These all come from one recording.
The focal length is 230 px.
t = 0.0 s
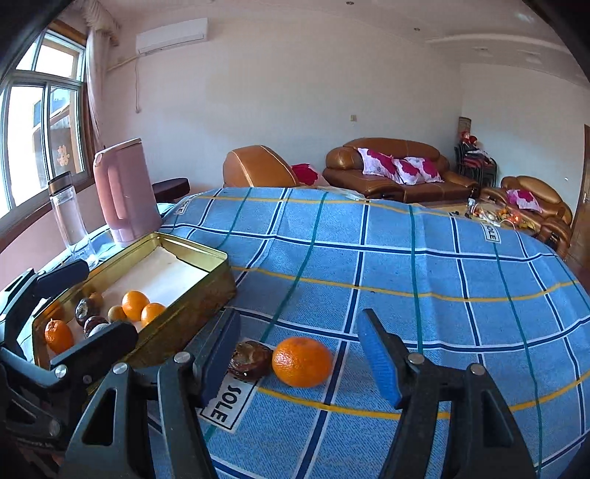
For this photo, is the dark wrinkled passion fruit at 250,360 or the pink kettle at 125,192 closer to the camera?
The dark wrinkled passion fruit
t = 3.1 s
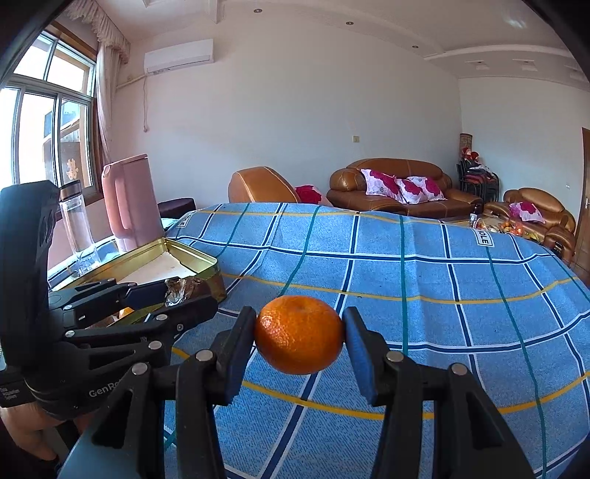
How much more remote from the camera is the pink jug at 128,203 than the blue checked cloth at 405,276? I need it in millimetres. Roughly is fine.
~94 millimeters
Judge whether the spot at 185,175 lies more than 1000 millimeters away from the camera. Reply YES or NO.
YES
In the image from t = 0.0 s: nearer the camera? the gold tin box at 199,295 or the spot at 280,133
The gold tin box at 199,295
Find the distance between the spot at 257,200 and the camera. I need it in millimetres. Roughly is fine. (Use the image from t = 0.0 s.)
~422 millimeters
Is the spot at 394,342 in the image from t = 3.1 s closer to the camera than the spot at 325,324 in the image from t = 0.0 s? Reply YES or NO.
YES
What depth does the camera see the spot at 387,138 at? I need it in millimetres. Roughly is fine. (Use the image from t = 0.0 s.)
~2533 millimeters
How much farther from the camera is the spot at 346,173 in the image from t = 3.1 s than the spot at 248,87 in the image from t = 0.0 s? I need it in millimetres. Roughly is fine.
561 millimeters
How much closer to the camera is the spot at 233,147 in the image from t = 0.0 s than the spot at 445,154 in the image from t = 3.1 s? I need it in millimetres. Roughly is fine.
840 millimeters
